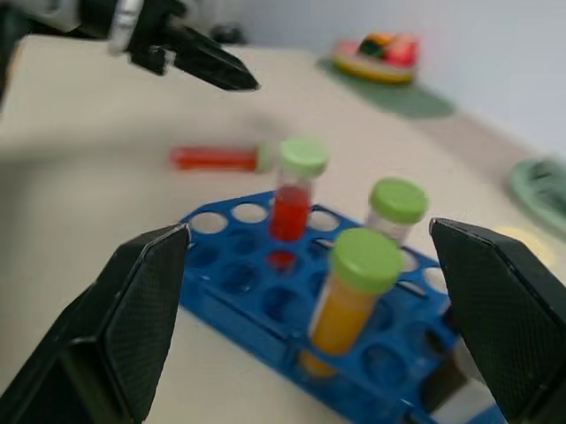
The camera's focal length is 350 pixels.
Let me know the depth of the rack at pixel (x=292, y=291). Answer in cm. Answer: Approximately 22.4 centimeters
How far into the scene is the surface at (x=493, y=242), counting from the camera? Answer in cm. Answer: Approximately 7.4 centimeters
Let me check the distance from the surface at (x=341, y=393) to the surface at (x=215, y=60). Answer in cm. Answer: Approximately 26.8 centimeters
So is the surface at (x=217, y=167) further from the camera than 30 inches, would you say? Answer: Nope
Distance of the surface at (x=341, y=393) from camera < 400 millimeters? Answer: Yep
